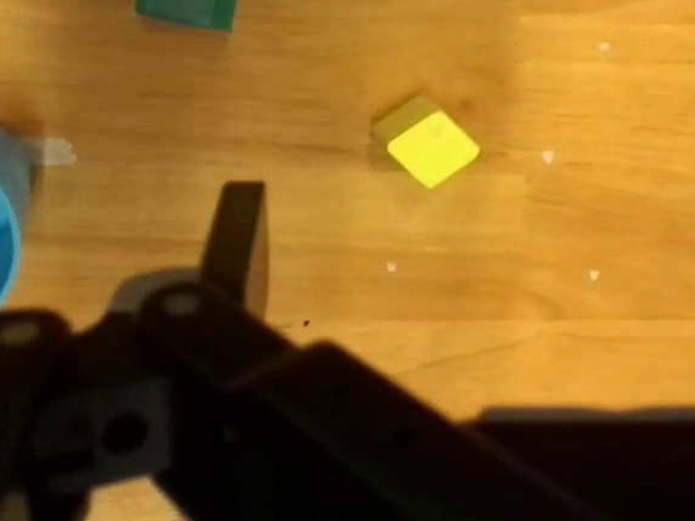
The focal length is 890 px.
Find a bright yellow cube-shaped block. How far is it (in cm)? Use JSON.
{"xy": [432, 146], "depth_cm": 37.4}
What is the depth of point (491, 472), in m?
0.08
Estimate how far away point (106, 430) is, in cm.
11.2
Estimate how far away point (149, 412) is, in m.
0.11
